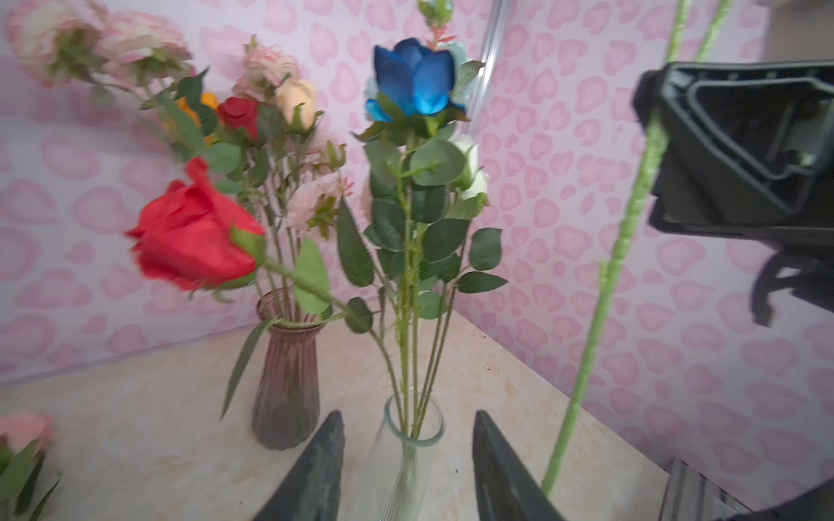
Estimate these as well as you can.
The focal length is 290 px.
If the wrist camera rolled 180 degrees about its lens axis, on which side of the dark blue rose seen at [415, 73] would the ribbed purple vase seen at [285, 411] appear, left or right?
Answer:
Right
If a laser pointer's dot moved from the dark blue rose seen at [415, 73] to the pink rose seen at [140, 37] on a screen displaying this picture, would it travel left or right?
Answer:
Left
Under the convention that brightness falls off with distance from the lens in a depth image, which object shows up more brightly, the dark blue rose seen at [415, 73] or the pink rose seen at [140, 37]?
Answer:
The dark blue rose
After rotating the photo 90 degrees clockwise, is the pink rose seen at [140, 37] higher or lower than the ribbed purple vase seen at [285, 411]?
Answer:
Higher
